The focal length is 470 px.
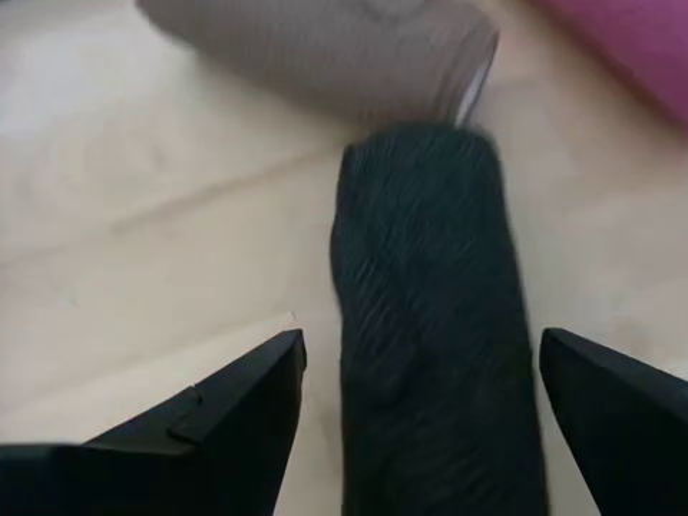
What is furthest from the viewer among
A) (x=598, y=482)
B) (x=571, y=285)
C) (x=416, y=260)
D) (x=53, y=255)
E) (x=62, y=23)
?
(x=62, y=23)

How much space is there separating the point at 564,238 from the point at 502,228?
31 mm

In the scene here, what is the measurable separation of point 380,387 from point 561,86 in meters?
0.109

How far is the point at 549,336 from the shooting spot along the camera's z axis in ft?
0.328

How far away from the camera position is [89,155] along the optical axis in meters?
0.165

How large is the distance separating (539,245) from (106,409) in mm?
130

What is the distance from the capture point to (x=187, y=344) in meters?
0.137

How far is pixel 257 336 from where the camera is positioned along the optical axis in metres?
0.133

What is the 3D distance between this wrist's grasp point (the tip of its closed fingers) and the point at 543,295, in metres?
0.039

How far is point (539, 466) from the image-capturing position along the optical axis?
9.1cm

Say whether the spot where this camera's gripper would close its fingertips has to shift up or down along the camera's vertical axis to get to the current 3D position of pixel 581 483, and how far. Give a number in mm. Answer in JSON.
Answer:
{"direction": "down", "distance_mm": 35}

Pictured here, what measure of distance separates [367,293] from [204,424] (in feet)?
0.155

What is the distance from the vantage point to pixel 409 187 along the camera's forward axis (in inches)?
4.19

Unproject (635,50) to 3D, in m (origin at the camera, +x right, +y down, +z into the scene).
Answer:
(0.078, -0.055, 0.117)

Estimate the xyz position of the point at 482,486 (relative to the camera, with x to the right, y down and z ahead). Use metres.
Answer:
(0.026, 0.044, 0.086)

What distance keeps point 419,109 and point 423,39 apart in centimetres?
1.7

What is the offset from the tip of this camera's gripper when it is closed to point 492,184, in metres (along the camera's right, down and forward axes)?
(0.017, -0.038, 0.001)

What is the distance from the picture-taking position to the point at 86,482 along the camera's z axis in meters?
0.040

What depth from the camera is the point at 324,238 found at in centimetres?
13.8

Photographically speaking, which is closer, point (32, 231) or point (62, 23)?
point (32, 231)

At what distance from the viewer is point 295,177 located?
146 mm

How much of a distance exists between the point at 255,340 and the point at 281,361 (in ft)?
0.158

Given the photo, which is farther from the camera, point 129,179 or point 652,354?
point 129,179

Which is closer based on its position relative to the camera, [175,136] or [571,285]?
[571,285]

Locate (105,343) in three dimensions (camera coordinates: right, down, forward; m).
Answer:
(-0.070, 0.025, 0.141)

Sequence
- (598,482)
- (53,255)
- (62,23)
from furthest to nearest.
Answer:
(62,23)
(53,255)
(598,482)

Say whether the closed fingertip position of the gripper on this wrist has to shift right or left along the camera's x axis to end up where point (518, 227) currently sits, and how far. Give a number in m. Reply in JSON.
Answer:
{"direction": "right", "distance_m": 0.030}
